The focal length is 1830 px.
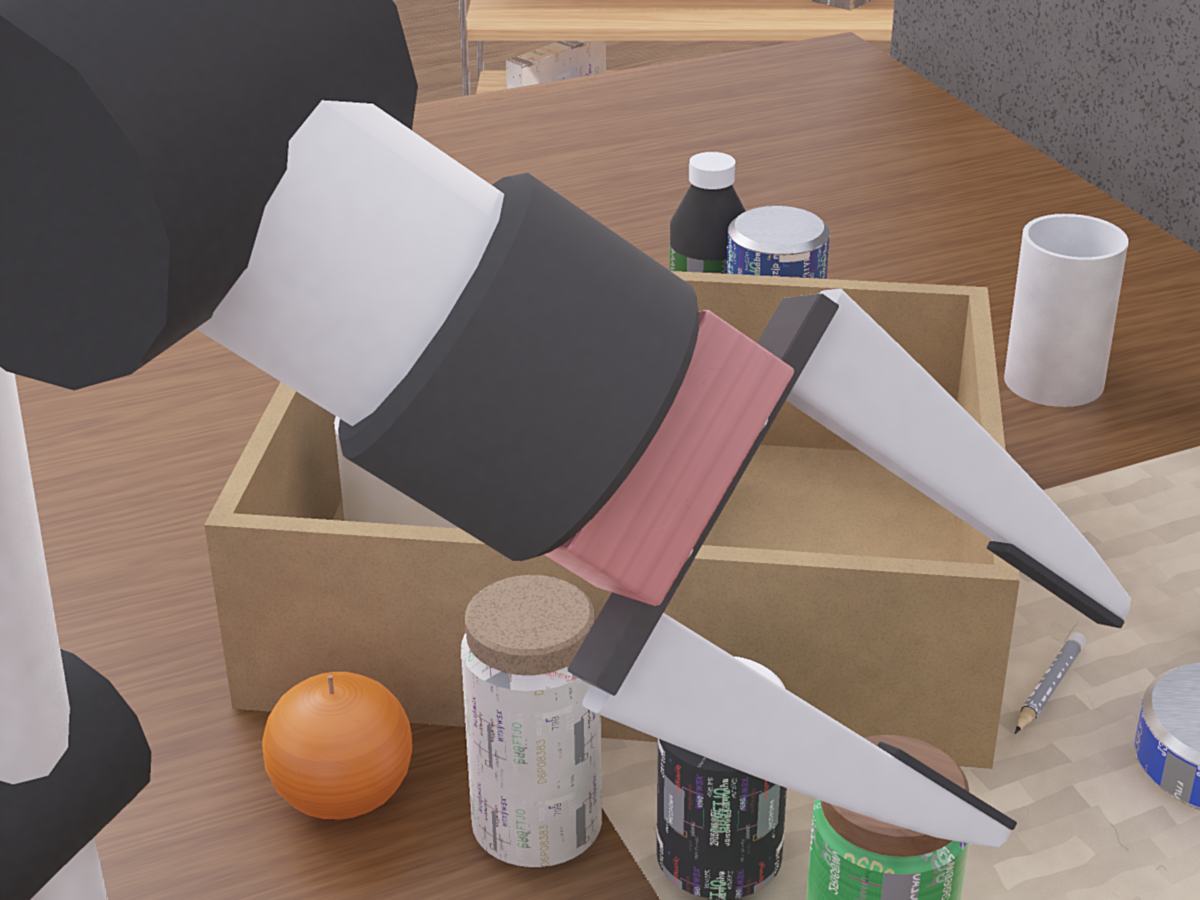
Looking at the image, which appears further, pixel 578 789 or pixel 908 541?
pixel 908 541

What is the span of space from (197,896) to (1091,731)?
0.461 meters

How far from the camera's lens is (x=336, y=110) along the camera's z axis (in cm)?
37.3

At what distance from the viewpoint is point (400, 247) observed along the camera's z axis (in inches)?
14.62

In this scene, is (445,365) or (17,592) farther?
(17,592)

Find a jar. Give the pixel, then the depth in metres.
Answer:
(530, 722), 0.822 metres

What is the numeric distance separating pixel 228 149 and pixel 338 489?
31.08 inches

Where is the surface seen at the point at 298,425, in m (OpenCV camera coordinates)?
(-0.170, -0.014, 1.030)

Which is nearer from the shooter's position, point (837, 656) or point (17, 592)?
point (17, 592)

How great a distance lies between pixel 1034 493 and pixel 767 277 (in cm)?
69.4

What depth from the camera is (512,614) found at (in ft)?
2.709

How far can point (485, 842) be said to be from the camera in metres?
0.877

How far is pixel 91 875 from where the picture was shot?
732 millimetres

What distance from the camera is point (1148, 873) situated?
87.2 cm

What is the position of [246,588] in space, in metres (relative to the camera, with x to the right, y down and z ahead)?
(-0.180, 0.071, 0.931)

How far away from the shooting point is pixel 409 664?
945mm

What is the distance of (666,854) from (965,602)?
187mm

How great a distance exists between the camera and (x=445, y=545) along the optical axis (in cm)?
90.0
